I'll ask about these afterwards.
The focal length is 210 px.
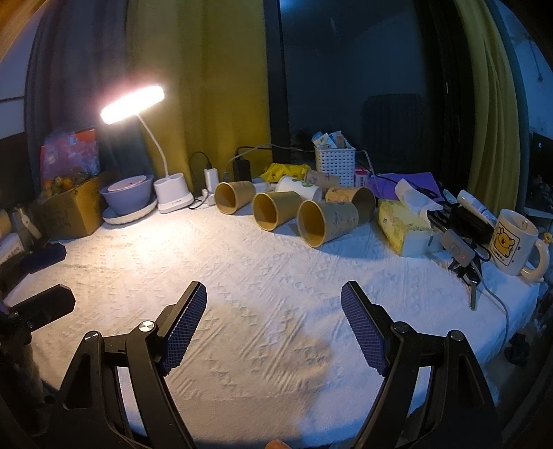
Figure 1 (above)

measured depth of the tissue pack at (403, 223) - 29.3 centimeters.
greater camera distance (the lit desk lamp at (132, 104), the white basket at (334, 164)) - The white basket.
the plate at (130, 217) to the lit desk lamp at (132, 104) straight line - 27.6 centimeters.
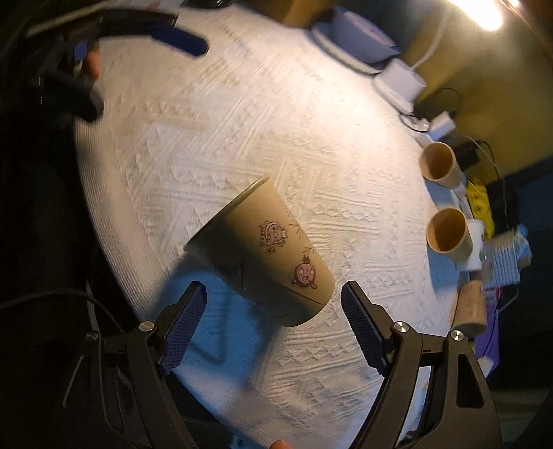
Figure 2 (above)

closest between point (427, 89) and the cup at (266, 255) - The cup at (266, 255).
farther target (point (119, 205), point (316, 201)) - Point (316, 201).
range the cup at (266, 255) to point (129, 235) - 11.8 centimeters.
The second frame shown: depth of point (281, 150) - 20.5 centimeters.
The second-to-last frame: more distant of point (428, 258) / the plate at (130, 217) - The plate at (130, 217).
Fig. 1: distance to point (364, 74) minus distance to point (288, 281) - 28.0 centimeters.
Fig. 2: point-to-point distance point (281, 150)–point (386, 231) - 15.3 centimeters.
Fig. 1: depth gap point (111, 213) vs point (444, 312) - 28.0 centimeters.
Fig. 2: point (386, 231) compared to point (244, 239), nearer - Point (244, 239).
